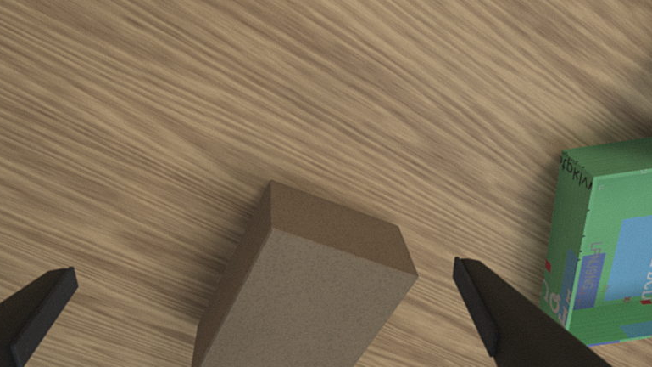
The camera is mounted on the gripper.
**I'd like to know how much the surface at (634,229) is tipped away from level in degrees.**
0

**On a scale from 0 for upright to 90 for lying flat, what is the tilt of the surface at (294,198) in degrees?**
0

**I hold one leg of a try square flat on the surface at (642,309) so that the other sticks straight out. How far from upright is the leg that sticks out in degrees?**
90

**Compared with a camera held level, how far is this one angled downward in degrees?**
58

